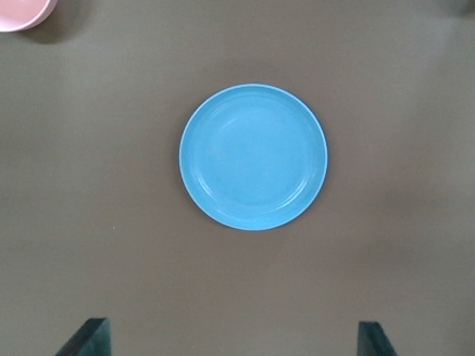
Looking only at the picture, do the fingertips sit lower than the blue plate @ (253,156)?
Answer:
yes
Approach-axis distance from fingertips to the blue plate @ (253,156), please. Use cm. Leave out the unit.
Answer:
42.9
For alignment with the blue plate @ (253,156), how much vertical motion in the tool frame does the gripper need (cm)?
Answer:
4.1 up
